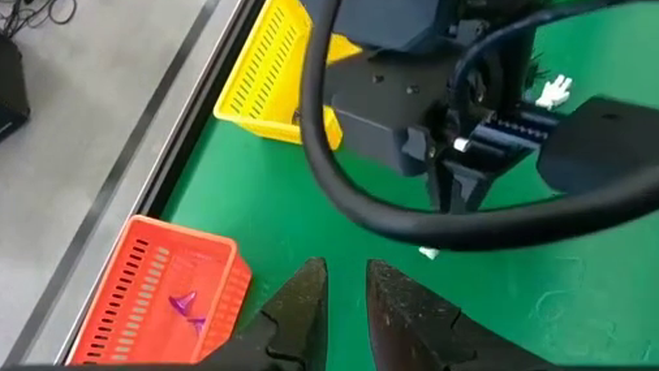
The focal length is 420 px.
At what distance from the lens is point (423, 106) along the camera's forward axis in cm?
17.2

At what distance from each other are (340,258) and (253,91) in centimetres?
17.9

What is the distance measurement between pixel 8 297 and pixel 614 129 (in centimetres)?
204.6

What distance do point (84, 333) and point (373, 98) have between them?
0.971 feet

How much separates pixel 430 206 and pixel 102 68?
6.883ft

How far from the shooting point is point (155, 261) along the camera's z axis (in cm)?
37.0

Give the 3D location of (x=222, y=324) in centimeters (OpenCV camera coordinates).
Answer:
(-8.2, 10.7, 31.5)

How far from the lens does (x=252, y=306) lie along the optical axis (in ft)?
1.14

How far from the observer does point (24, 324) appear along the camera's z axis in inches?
59.56

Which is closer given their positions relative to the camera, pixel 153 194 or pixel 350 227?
pixel 350 227

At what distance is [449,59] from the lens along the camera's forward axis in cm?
18.1

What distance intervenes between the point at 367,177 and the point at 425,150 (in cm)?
18.9

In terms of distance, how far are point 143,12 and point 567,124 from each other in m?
2.27

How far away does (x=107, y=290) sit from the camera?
33.2 cm

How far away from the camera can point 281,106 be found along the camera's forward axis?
41.7cm

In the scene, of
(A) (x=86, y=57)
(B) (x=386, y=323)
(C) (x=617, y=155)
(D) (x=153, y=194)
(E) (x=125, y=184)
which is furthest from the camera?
(A) (x=86, y=57)

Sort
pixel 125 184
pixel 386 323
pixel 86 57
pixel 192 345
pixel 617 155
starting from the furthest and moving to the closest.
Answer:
pixel 86 57
pixel 125 184
pixel 192 345
pixel 617 155
pixel 386 323

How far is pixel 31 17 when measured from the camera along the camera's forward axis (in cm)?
235.7

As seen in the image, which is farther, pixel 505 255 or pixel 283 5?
pixel 283 5

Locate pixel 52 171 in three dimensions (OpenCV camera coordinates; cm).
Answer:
(-123.0, -6.5, 180.4)

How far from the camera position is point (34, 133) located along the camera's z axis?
1.94 m

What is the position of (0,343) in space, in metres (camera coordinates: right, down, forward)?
(-1.260, 0.603, 1.513)

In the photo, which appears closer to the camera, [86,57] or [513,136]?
[513,136]
